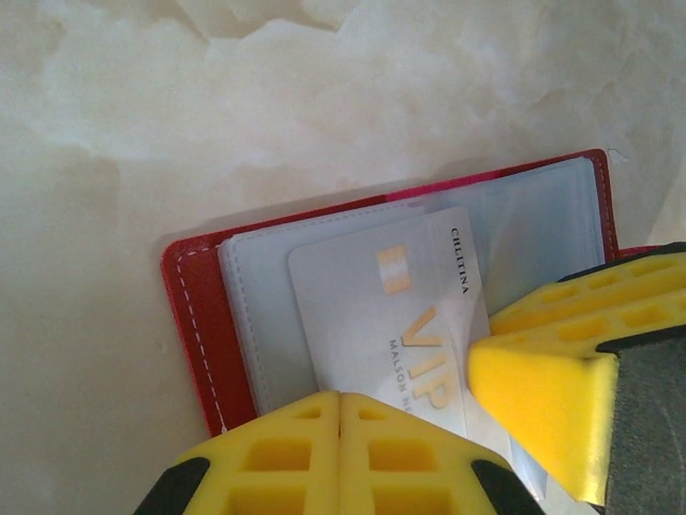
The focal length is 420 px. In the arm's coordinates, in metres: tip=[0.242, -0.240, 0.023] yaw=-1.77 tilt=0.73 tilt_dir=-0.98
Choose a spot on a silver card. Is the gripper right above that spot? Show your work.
Silver card: pixel (364, 311)
Going straight down, the gripper lands at: (314, 402)
Offset right in the picture ~ 0.009 m
Offset up in the picture ~ 0.023 m
Picture right, in the arm's axes = (cos(yaw), sin(yaw)) = (cos(-1.77), sin(-1.77)) = (-0.198, -0.980)
Picture up, in the arm's axes = (-sin(yaw), cos(yaw)) = (0.980, -0.198)
Move = offset right * picture right + offset up * picture up = 0.009 * (-0.198, -0.980) + 0.023 * (0.980, -0.198) = (0.021, -0.013) m
New position = tip + move = (0.242, -0.240) + (0.021, -0.013) = (0.263, -0.253) m
Distance to move = sqrt(0.021**2 + (-0.013)**2) = 0.025 m
Lined up (within 0.02 m)? 0.025 >= 0.02, so no
